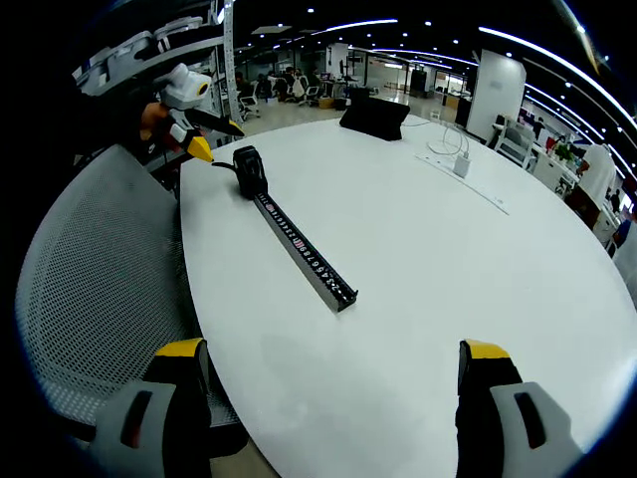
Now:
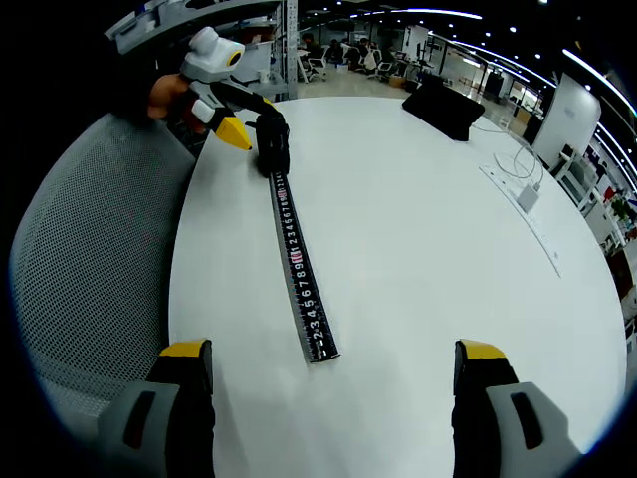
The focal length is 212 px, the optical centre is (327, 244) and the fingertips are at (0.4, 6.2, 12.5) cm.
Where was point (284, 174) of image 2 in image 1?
[265, 193]
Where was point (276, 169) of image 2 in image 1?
[258, 192]
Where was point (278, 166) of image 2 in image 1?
[259, 190]
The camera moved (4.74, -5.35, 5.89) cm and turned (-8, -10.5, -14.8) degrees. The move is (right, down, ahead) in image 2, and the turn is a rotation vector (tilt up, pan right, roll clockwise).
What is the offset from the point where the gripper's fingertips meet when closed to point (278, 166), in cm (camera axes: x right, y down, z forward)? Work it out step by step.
Match in image 1: (259, 190)
Lens distortion: small
Corrected for the turn = (259, 190) rotated by (8, 10.5, 14.8) degrees = (317, 149)
Shift in x = 317 − 278 = 39 px
Pixels from centre = 317 − 327 = -10 px
Depth = (focal length × move right − pixels from centre × move ahead) ÷ shift = (212 × 4.74 − (-10) × 5.89) ÷ 39 = (1004.88 − (-58.9)) ÷ 39 = 1063.78 ÷ 39 = 27.3 cm
Right of the camera ≈ -6.8 cm
Down from the camera ≈ -10.6 cm
From the fingertips = (right, down, depth) − fingertips = (-6.8, -10.6, 27.3) − (0.4, 6.2, 12.5) = (-7.2, -16.8, 14.8) cm
Would the fingertips close on that exact spot? no
